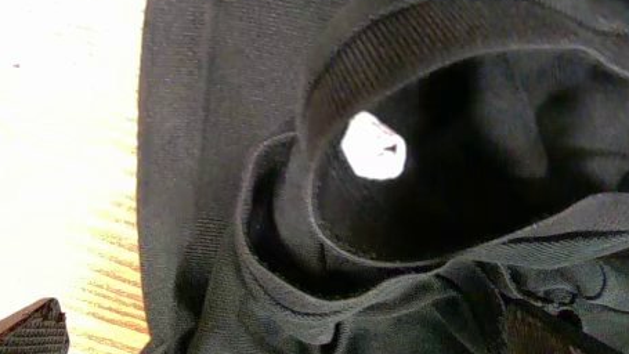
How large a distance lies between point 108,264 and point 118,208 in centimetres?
2.6

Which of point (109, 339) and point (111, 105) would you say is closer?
point (111, 105)

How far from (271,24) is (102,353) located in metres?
0.150

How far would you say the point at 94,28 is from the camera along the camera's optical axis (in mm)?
127

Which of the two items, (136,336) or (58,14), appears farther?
(136,336)

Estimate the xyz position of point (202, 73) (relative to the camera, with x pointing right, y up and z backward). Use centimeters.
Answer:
(-3.4, 3.2, -13.5)

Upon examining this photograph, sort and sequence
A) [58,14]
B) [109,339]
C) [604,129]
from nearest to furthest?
[58,14], [604,129], [109,339]

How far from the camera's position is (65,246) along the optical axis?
0.158 meters

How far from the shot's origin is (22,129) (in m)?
0.138

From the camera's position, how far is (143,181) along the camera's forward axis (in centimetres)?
14.9

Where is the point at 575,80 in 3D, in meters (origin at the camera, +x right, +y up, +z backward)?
(0.079, 0.029, -0.139)

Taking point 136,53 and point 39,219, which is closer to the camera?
point 136,53

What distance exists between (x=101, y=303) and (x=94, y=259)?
2.1cm

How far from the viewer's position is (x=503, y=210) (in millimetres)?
148

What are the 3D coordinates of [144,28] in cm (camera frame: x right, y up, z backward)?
(-5.0, 4.4, -12.8)

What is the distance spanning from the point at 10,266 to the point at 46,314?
96 mm

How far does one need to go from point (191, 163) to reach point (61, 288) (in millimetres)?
76

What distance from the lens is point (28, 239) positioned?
0.510ft

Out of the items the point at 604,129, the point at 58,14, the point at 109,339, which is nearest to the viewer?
the point at 58,14

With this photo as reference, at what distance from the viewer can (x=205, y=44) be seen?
132 millimetres

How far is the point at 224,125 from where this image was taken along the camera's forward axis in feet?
0.464

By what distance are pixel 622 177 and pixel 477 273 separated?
0.179 feet

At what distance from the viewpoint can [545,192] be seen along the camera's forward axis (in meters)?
0.147
